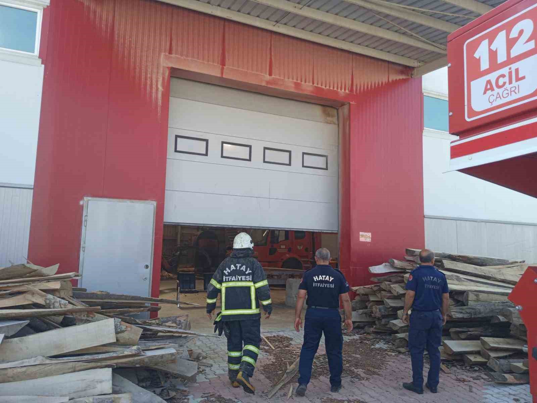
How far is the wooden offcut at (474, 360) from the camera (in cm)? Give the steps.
Opposite edges: (463, 359), (487, 359)
Physical span ~ 34.7 cm
Span in pixels = 487 - 463 = 24 px
Focal length ~ 400 px
Depth = focal length * physical span / span in pixels = 400 * 34.7 / 24 = 578.3 cm
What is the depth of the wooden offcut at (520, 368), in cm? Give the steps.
Opposite edges: (510, 368), (528, 368)
Physical span ~ 23.3 cm
Span in pixels = 528 - 510 = 18 px
Depth = focal length * physical span / span in pixels = 400 * 23.3 / 18 = 517.8 cm
